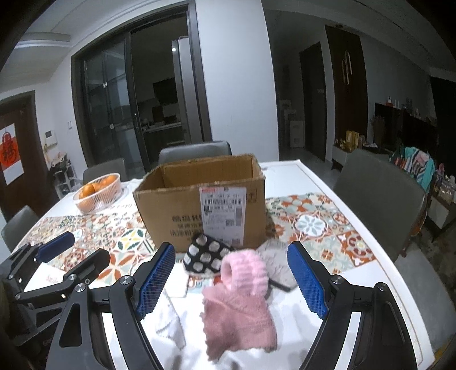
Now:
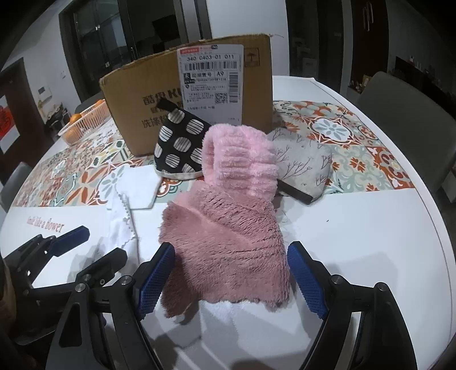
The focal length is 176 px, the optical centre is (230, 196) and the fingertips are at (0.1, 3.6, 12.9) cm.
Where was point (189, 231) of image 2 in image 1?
[220, 315]
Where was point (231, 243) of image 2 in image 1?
[244, 320]
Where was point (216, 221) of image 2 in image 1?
[235, 309]
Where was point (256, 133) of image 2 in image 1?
[255, 258]
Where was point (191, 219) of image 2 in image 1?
[219, 308]
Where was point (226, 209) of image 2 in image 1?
[240, 304]
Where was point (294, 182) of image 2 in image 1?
[279, 279]
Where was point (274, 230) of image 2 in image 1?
[266, 313]
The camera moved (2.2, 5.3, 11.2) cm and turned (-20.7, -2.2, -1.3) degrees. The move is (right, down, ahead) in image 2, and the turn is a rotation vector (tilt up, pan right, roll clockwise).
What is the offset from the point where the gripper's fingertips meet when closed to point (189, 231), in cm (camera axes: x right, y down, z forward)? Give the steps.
In image 1: (220, 315)
Lens distortion: noticeable, but triangulation still works here
Without the rotation = (220, 315) rotated by (20.7, 2.2, 1.3) degrees = (226, 238)
Shift in x = 226 - 189 = 37 px
Pixels from centre = 226 - 230 = -4 px
Depth = (focal length * move right - pixels from centre * move ahead) / shift = (176 * 2.2 - (-4) * 11.2) / 37 = (387.2 - (-44.8)) / 37 = 432 / 37 = 11.7 cm
Right of the camera = (x - centre x) * depth / focal length = (189 - 230) * 11.7 / 176 = -2.7 cm
Down from the camera = (y - centre y) * depth / focal length = (231 - 196) * 11.7 / 176 = 2.3 cm
Offset = (right, down, depth) - fingertips = (-2.7, 2.3, 11.7) - (0.1, 3.6, 12.9) = (-2.8, -1.3, -1.2) cm
Would closing now pinch that exact spot? maybe
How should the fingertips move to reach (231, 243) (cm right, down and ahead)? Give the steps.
In image 1: (244, 320)
Lens distortion: too large to triangulate
Depth by eye ~ 11.2 cm
Right of the camera = (x - centre x) * depth / focal length = (231 - 230) * 11.2 / 176 = 0.1 cm
Down from the camera = (y - centre y) * depth / focal length = (243 - 196) * 11.2 / 176 = 3.0 cm
Offset = (right, down, depth) - fingertips = (0.1, 3.0, 11.2) - (0.1, 3.6, 12.9) = (0.0, -0.6, -1.7) cm
Would closing now pinch that exact spot? yes
